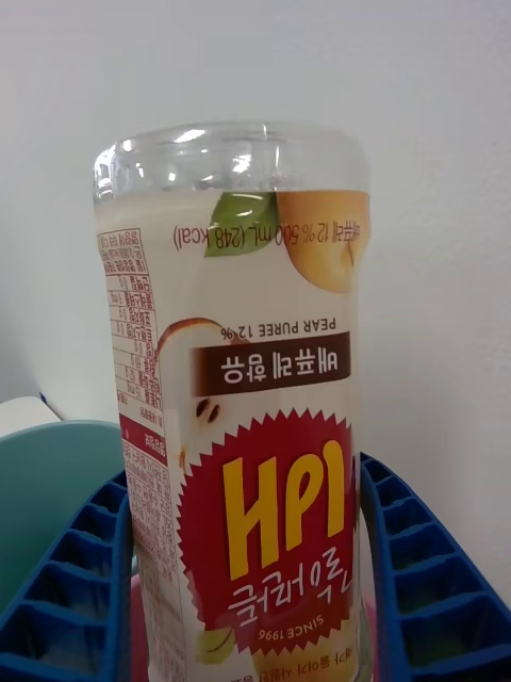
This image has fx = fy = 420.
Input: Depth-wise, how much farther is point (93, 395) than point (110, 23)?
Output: 27.7 cm.
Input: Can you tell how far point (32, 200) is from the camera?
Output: Approximately 54.5 cm.
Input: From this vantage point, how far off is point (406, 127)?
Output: Roughly 20.3 cm from the viewpoint.
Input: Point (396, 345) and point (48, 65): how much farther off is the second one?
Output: It's 17.0 cm farther away.
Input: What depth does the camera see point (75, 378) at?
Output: The depth is 63.3 cm.
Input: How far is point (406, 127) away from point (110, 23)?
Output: It comes to 27.1 cm.
